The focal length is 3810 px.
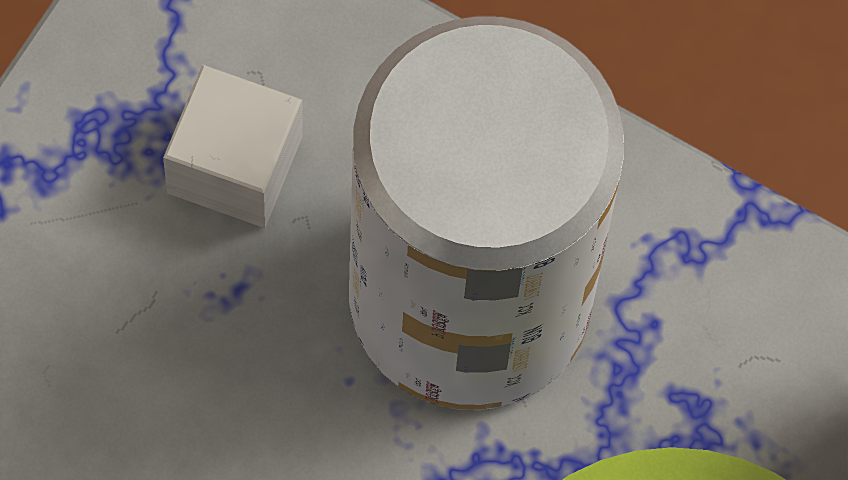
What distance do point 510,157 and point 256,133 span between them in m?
0.120

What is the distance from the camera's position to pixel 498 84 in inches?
36.46

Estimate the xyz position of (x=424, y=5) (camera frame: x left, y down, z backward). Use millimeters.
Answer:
(0, -66, -1065)

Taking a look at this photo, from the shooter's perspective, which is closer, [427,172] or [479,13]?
[427,172]

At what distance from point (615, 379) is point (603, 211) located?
11.8cm

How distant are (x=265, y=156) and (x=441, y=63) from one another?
0.340ft

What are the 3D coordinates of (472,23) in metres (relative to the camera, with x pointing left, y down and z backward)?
(-0.012, -0.053, -0.932)

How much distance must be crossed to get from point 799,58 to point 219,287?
88.2 cm

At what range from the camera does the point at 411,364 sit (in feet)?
3.275

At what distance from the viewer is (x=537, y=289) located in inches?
36.84

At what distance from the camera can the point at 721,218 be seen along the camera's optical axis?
1046mm

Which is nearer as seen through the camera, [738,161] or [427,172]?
[427,172]

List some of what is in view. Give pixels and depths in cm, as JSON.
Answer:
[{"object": "block", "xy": [233, 146], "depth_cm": 101.8}]

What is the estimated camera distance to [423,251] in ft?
3.002

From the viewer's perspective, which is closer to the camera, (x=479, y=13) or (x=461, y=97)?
(x=461, y=97)

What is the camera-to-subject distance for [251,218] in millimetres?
1037

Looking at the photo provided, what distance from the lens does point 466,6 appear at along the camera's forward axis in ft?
6.174

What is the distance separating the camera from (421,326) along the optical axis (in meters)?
0.966
